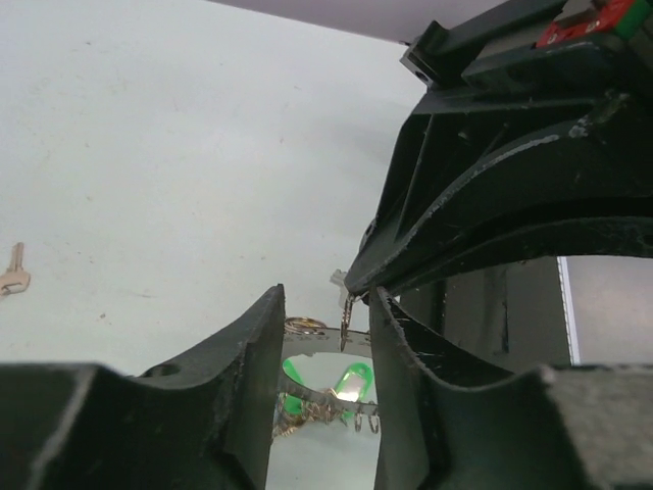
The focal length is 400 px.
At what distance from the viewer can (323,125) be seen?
0.498 m

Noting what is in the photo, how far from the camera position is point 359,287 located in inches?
6.51

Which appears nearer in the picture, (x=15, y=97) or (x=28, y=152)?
(x=28, y=152)

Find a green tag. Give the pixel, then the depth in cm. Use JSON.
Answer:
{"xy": [352, 383], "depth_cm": 33.0}

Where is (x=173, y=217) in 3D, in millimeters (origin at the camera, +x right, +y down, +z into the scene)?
(-156, -30, 398)

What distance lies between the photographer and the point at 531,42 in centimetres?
8.8

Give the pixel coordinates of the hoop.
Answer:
(317,342)

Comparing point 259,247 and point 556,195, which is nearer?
point 556,195

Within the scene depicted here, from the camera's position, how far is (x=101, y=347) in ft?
1.055

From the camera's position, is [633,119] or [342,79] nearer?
[633,119]

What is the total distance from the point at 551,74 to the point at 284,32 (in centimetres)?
60.5

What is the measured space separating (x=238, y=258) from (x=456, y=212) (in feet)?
0.954

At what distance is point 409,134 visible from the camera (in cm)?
16.3

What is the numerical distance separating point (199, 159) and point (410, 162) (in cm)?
33.6

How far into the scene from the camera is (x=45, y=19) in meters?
0.548

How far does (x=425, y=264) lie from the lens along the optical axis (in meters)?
0.144

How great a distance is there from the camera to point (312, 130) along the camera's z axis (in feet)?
1.609

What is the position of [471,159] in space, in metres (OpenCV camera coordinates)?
(0.047, -0.029, 0.132)

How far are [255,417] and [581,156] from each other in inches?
3.53
